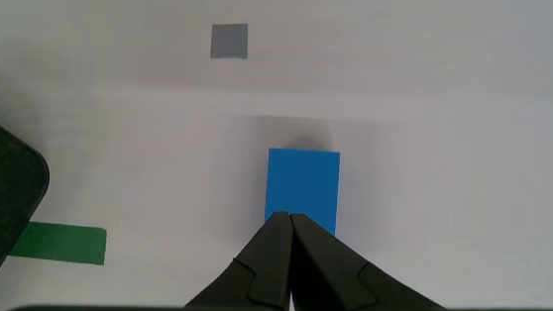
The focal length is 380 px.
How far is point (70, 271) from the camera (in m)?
0.270
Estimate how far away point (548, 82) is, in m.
0.237
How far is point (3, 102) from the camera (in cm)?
28.5
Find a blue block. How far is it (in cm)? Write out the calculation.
Pixel: (302, 183)
Endpoints: (266, 188), (337, 193)
Span in pixels = sqrt((337 - 266)^2 + (193 - 188)^2) = 71 px
True span ≈ 3.9 cm
Depth = focal length * true span / span in pixels = 380 * 3.9 / 71 = 20.9 cm
